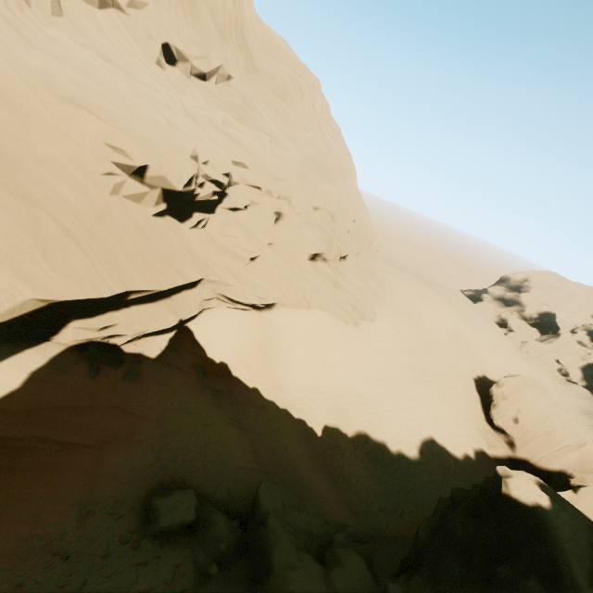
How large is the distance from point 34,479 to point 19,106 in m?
11.6

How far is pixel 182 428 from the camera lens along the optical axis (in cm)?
1362

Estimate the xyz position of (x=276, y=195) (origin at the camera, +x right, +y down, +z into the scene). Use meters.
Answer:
(-1.37, -6.96, 20.34)

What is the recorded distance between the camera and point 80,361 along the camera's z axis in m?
11.9

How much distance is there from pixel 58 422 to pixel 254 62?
26755 millimetres

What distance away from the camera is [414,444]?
75.8ft

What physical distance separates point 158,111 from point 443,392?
101 feet

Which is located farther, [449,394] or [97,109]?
[449,394]

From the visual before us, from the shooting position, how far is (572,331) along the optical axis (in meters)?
59.4

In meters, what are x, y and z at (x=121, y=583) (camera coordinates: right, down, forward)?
(-5.04, 8.27, 8.55)

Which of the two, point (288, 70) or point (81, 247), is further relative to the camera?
point (288, 70)

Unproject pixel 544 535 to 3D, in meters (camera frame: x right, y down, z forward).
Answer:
(6.38, 6.14, 7.63)

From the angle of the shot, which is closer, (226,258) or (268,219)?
(226,258)

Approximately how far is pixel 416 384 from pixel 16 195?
29565mm

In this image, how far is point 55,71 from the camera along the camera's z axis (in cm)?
1010

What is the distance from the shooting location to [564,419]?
28422 millimetres

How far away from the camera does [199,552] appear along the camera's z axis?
32.6 ft

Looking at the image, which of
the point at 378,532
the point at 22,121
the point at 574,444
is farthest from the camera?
the point at 574,444

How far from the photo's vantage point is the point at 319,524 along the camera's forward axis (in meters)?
11.0

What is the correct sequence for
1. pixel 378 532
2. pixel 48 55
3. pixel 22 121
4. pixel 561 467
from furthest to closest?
pixel 561 467 > pixel 378 532 > pixel 48 55 > pixel 22 121

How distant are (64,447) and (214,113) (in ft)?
59.2

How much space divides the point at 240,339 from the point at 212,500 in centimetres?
922

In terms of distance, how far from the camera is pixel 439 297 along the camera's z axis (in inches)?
1902
